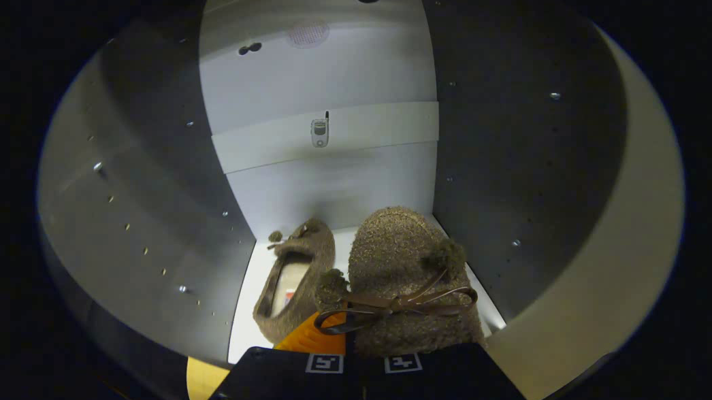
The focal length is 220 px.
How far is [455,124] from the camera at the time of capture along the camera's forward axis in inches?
10.19

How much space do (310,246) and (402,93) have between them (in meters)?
0.277

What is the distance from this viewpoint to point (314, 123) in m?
0.301

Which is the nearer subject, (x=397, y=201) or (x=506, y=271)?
(x=506, y=271)

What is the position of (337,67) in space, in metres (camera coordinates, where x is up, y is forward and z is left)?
(0.212, 0.258, 0.027)

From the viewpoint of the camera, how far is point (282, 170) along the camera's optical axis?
335 millimetres

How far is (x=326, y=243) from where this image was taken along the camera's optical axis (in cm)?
30.3

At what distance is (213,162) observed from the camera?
0.287 metres

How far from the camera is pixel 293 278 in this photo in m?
0.270

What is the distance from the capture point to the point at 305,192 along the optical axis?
0.363 meters

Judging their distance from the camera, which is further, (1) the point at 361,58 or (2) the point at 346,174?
(2) the point at 346,174

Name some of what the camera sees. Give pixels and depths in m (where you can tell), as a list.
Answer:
- small fitting (319, 132): 0.310 m
- fuzzy brown slipper (399, 260)

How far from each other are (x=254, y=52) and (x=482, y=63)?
29.4cm

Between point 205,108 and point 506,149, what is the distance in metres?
0.396

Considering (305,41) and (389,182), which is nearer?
(305,41)

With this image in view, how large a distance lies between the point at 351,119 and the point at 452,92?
5.85 inches

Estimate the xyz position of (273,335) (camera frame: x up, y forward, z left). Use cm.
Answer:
(-14.9, 16.6, 8.2)

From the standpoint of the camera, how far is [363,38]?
0.235 metres
